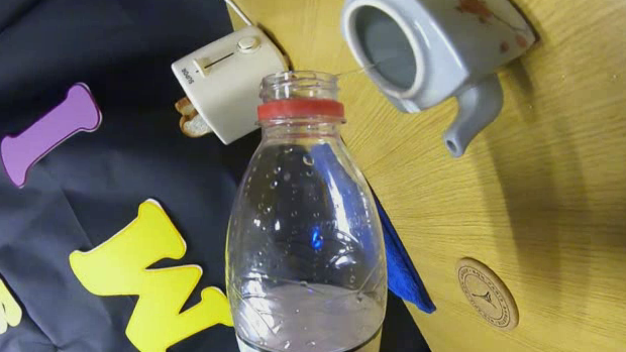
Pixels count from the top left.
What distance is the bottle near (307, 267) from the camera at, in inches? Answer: The bottle near (307, 267) sits about 3.6 in away.
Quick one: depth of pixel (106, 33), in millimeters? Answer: Pixel (106, 33) sits about 571 mm away.
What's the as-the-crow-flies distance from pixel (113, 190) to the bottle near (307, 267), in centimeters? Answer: About 59.4 cm apart.
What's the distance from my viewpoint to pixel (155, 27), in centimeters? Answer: Estimated at 59.6 cm.
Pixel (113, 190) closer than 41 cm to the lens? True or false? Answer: false
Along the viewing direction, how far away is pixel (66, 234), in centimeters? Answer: It's about 53.4 cm away.
